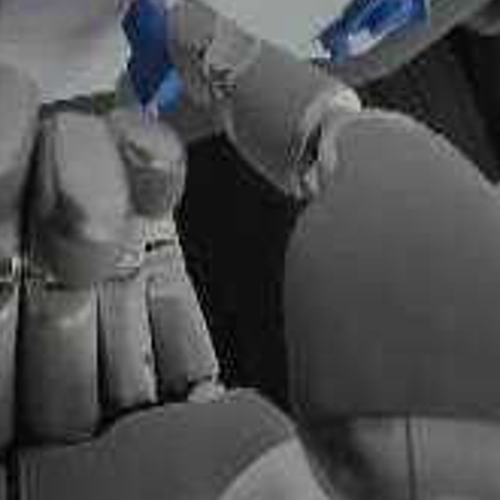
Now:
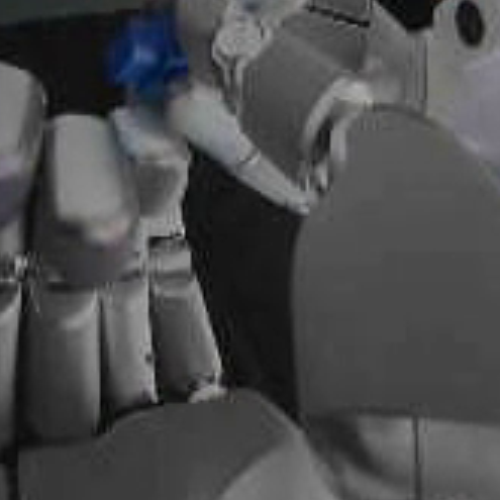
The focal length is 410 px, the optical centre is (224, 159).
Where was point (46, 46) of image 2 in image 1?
hidden
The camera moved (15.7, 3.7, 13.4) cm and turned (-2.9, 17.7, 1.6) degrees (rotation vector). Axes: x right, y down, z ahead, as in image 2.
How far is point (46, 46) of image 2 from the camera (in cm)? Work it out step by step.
Match in image 1: hidden, so can't triangulate
Estimated depth ≈ 83.8 cm
